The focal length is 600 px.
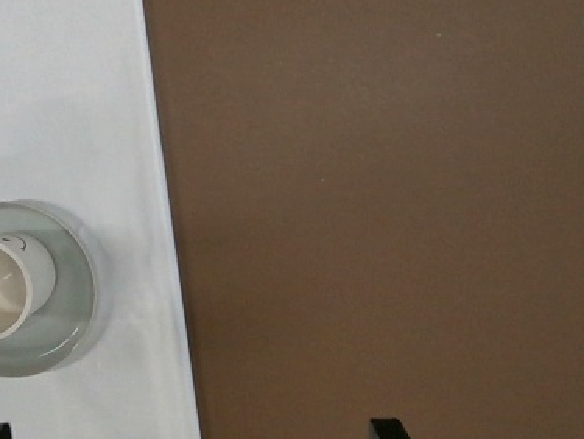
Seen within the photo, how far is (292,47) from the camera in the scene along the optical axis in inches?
23.11

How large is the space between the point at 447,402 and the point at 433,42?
36.2 centimetres

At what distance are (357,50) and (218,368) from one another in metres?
0.349

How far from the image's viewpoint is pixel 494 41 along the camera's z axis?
0.595 m

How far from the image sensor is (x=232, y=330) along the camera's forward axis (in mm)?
620

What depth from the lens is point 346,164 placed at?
603 mm

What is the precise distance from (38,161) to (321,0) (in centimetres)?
32.4

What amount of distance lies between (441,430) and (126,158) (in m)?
0.428

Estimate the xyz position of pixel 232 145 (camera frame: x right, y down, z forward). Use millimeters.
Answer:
(-60, -74, 597)

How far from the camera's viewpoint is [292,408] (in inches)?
24.93

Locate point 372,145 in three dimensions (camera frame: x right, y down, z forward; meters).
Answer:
(0.078, -0.073, 0.602)

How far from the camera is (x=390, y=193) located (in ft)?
1.997

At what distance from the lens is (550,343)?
0.635 metres

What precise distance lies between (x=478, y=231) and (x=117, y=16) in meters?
0.415

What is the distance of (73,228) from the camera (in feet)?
1.970

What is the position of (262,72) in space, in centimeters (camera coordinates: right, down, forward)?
(-3.0, -14.4, 58.9)

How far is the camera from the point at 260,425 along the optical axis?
634mm

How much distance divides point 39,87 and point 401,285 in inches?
16.30
